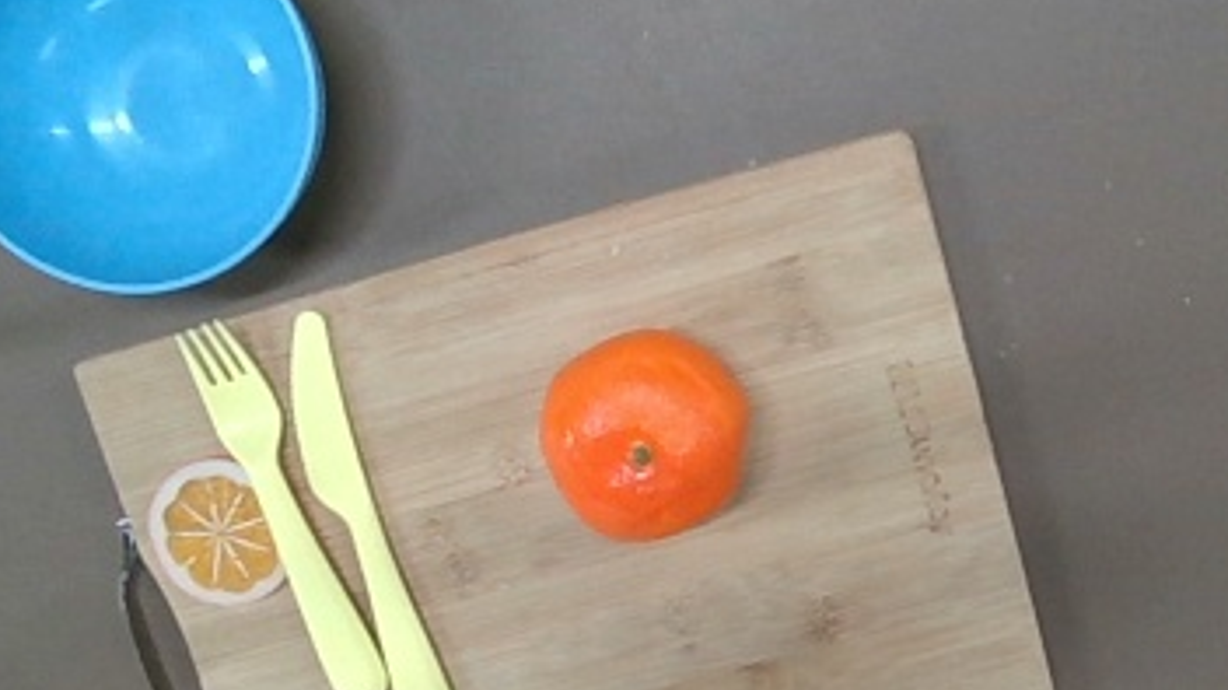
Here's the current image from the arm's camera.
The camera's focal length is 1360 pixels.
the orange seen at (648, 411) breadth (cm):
7.4
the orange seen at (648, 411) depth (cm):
47.3
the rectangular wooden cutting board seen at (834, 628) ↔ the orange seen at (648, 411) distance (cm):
12.6
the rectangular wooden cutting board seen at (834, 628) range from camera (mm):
535
